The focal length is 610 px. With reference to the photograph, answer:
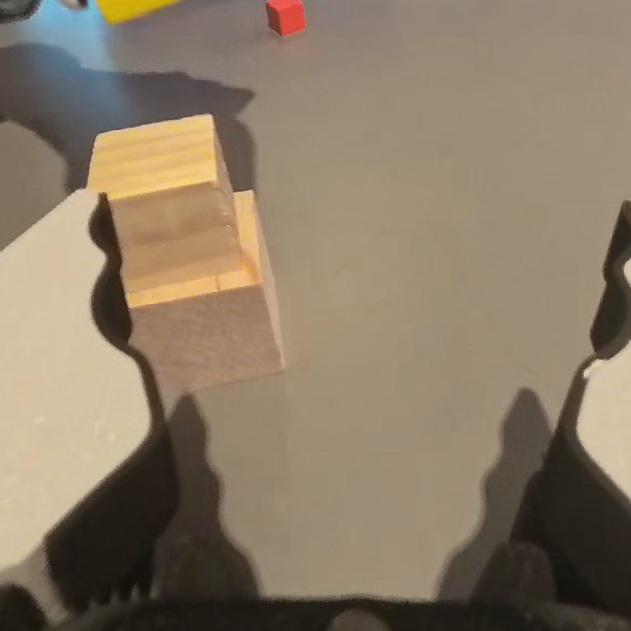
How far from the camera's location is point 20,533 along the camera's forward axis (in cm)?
6.7

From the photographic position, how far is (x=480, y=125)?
1.081 feet

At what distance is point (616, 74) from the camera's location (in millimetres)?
347

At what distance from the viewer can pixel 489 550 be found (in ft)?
0.626

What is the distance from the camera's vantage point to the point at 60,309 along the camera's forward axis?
9.2 centimetres

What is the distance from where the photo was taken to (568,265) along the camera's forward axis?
255 millimetres

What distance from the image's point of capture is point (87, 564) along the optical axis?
0.071m

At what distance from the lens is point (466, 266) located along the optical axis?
0.263 m

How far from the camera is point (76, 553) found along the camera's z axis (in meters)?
0.069
